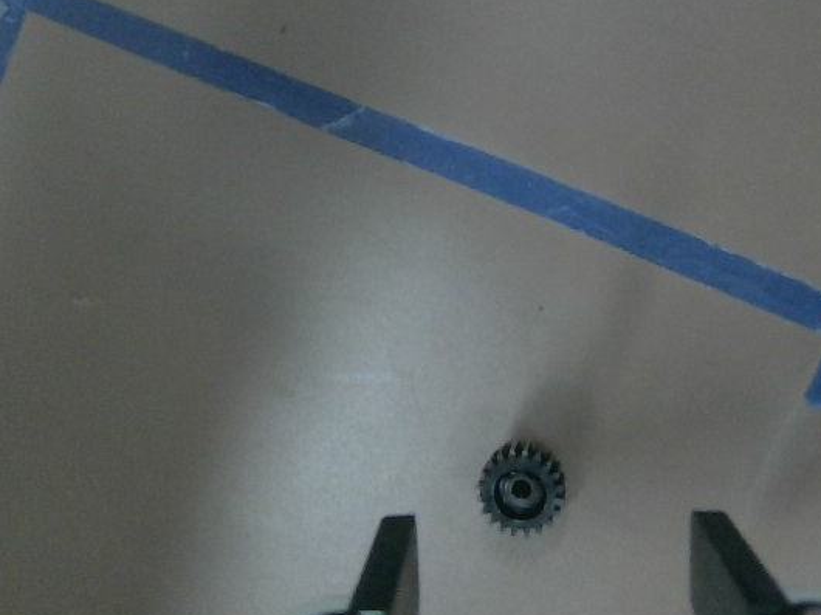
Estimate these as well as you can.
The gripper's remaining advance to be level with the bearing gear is 2.2 cm.
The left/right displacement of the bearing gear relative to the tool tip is 0.7 cm left.
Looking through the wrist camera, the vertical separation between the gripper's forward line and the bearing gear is 0.8 cm up.
